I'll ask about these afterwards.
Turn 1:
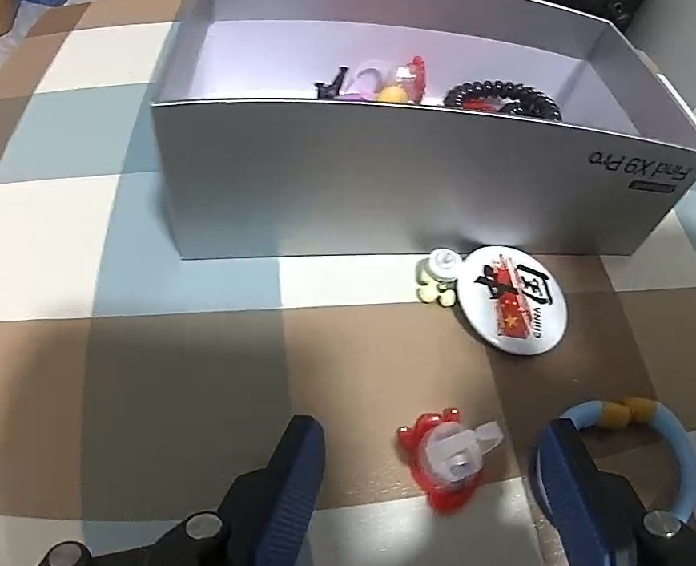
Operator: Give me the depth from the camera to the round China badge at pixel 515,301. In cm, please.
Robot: ~15.6 cm
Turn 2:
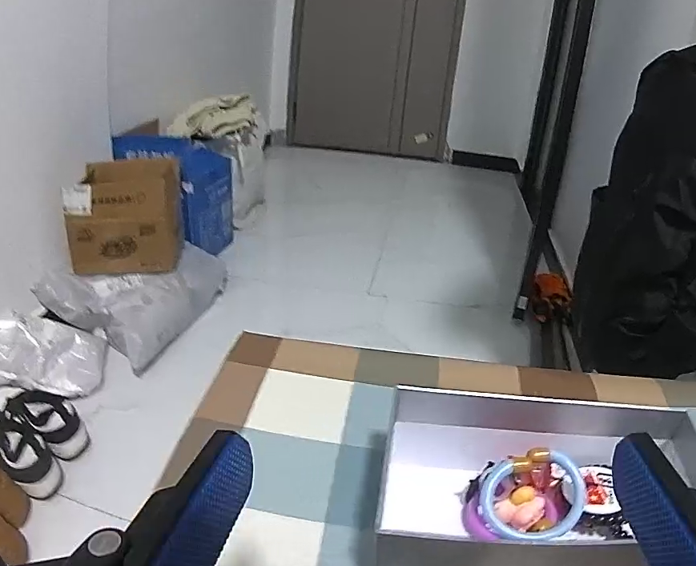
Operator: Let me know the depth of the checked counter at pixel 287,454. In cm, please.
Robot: ~28.8 cm
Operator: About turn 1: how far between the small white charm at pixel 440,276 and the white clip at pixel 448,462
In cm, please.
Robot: ~6.1 cm
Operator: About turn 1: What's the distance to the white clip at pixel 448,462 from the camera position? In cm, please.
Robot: ~11.8 cm
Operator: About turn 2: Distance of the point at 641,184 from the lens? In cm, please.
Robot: ~50.1 cm
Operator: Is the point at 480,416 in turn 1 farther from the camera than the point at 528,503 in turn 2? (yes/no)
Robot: no
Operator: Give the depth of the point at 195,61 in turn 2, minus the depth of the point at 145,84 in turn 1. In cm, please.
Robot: 136.1 cm
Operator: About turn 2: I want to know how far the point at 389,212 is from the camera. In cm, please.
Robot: ~178.6 cm
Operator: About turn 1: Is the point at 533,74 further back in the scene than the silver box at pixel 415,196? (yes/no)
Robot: yes
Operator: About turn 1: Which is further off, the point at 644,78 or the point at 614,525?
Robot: the point at 644,78
